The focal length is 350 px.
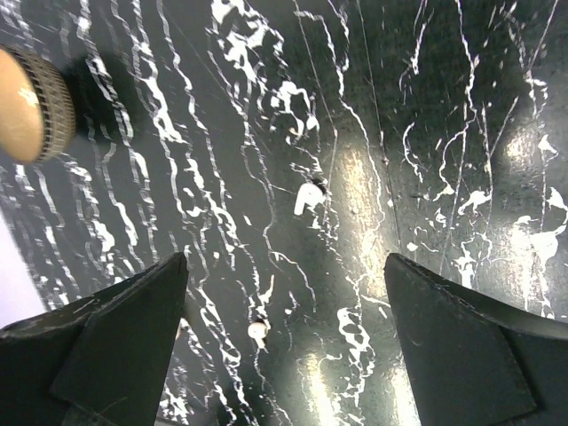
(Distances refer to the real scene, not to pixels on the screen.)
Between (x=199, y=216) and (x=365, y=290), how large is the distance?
0.567 feet

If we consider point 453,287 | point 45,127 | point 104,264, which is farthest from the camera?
point 104,264

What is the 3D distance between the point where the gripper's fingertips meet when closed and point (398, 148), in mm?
135

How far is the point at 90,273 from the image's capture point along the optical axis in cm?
47.2

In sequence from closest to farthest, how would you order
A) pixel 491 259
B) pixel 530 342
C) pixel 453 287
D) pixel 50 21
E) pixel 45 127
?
pixel 530 342
pixel 453 287
pixel 491 259
pixel 45 127
pixel 50 21

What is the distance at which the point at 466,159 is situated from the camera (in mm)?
221

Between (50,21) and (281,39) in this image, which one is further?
(50,21)

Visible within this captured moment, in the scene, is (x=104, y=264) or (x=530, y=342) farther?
(x=104, y=264)

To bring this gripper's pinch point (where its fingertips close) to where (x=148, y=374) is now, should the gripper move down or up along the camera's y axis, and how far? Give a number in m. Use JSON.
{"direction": "down", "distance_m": 0.030}

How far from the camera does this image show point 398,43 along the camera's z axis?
0.216 metres

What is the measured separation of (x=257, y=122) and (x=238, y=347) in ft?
0.805

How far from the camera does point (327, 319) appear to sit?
31.3 centimetres

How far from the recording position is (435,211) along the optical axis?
0.788ft

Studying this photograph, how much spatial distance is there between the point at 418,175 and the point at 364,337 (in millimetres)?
150

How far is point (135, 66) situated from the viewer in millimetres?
318

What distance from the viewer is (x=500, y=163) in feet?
0.697

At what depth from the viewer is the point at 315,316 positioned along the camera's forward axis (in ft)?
1.044

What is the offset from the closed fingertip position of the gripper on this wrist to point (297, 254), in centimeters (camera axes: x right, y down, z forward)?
(1.1, 1.3, 15.6)

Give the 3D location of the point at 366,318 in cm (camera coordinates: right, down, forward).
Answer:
(6.7, 8.6, 29.4)

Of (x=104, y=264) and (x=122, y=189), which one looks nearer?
(x=122, y=189)

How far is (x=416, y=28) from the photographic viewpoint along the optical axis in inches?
8.25

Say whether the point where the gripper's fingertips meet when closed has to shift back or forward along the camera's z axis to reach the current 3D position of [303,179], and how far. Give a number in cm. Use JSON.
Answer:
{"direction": "forward", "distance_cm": 12.9}

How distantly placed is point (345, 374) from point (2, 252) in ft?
1.866

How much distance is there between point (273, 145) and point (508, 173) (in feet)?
0.543

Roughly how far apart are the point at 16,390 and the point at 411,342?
0.106 m

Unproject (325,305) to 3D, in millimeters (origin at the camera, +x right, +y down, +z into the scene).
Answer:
(34, 79, 309)

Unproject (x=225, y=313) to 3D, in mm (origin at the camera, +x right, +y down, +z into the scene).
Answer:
(-66, 104, 373)
